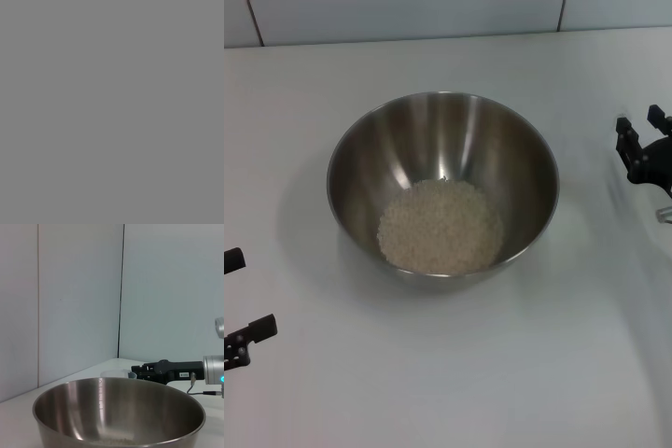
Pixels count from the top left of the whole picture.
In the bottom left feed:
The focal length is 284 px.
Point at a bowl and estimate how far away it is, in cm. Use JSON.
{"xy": [119, 411], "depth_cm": 48.1}
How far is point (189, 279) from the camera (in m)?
0.93
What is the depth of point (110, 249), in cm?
94.0
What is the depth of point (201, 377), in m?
0.55
